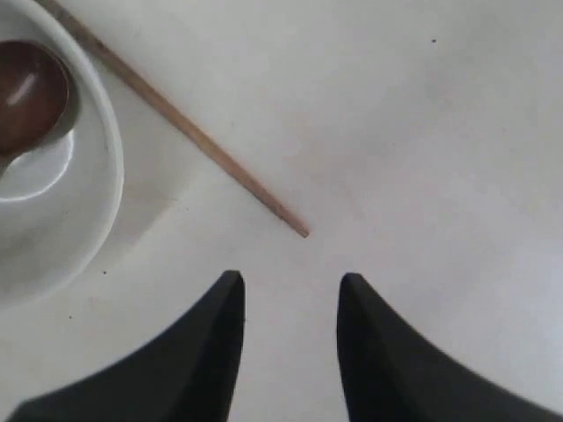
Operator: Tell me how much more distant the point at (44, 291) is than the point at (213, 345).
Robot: about 8.8 centimetres
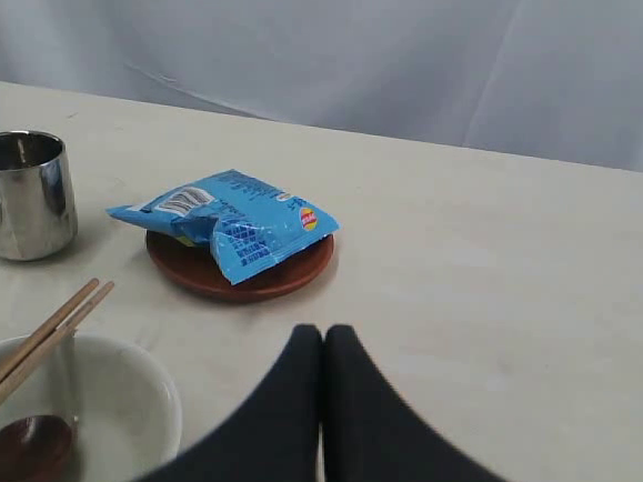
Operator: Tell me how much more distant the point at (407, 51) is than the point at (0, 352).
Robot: about 60.0 centimetres
